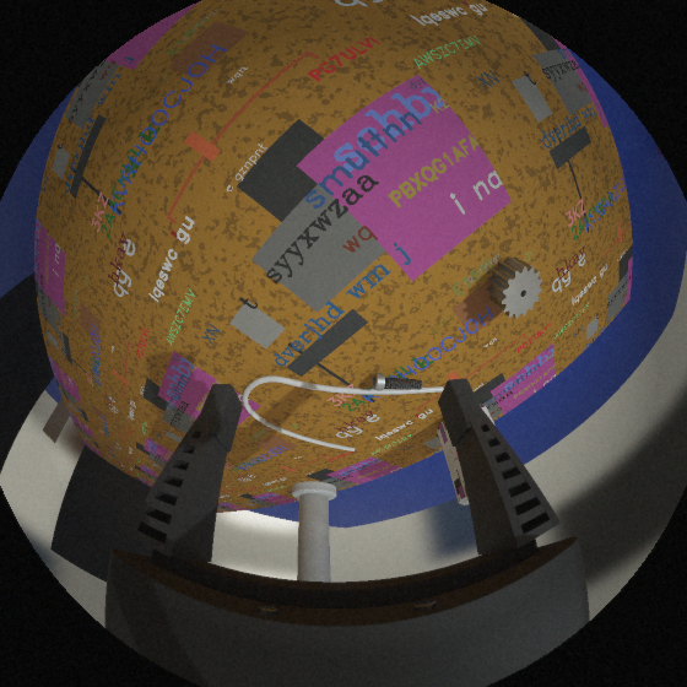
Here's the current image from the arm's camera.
Question: In this picture, how far from the camera is the gear seen at (514,286) in inches? Digits only.
Answer: 5.2

Question: Compare the depth of the bolt seen at (395,383) and the point at (520,247); which is closer to the camera?
Answer: point at (520,247)

Question: Find the depth of the point at (147,306). Use inches. Digits only.
Answer: 5.9

Question: For this image, is the camera closer to the point at (115,356) or not, when compared with the point at (243,297)?
Answer: No

Question: Does the point at (312,353) fall at a range of less than 3.9 inches from the camera?
Answer: No

